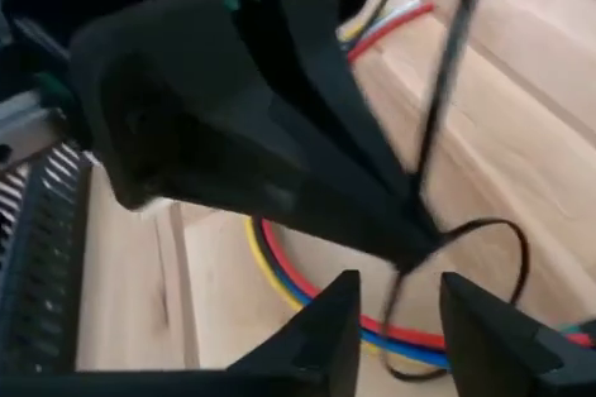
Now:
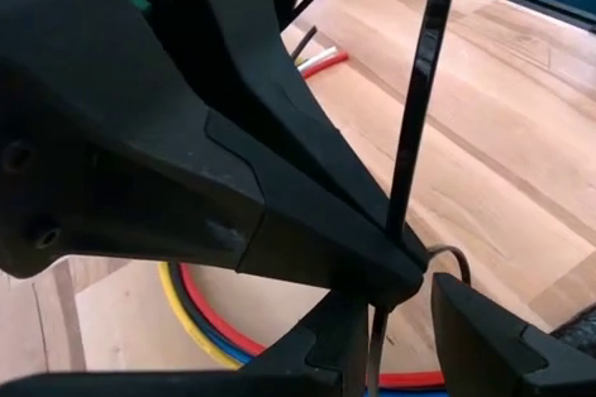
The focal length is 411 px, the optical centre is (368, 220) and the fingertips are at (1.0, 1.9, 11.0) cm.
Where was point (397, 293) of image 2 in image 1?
[412, 257]
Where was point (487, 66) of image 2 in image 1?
[585, 8]
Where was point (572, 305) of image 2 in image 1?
out of view
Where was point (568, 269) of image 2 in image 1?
out of view
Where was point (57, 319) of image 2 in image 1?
[171, 245]
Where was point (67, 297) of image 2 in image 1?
[178, 230]
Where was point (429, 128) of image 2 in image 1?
[508, 82]
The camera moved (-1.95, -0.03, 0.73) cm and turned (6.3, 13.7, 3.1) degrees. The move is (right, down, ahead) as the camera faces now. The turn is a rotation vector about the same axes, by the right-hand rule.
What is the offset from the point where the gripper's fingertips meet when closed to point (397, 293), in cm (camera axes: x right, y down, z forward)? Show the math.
Same point in image 1: (412, 257)
Lens distortion: small
Corrected for the turn = (412, 257) rotated by (-6.3, -13.7, -3.1) degrees = (316, 304)
Disparity in x = 316 - 397 = -81 px
Pixels from centre = 316 - 368 = -52 px
Depth = (focal length · move right - pixels from centre · move ahead) / disparity = (411 · (-1.95) - (-52) · 0.73) / (-81) = (-801.45 - (-37.96)) / (-81) = -763.49 / (-81) = 9.4 cm
Right of the camera = (x - centre x) · depth / focal length = (397 - 368) · 9.4 / 411 = 0.7 cm
Down from the camera = (y - centre y) · depth / focal length = (293 - 220) · 9.4 / 411 = 1.7 cm
From the fingertips = (right, down, depth) - fingertips = (0.7, 1.7, 9.4) - (1.0, 1.9, 11.0) = (-0.3, -0.2, -1.6) cm
If I closed now, would that point be between the fingertips? yes
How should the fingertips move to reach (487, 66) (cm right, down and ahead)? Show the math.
Same point in image 1: (585, 8)
Lens distortion: small
Corrected for the turn = (585, 8) rotated by (-6.3, -13.7, -3.1) degrees = (456, 70)
Disparity in x = 456 - 487 = -31 px
Pixels from centre = 456 - 368 = 88 px
Depth = (focal length · move right - pixels from centre · move ahead) / disparity = (411 · (-1.95) - 88 · 0.73) / (-31) = (-801.45 - 64.24) / (-31) = -865.69 / (-31) = 27.9 cm
Right of the camera = (x - centre x) · depth / focal length = (487 - 368) · 27.9 / 411 = 8.1 cm
Down from the camera = (y - centre y) · depth / focal length = (66 - 220) · 27.9 / 411 = -10.5 cm
From the fingertips = (right, down, depth) - fingertips = (8.1, -10.5, 27.9) - (1.0, 1.9, 11.0) = (7.1, -12.4, 16.9) cm
If I closed now, would that point be between the fingertips? no
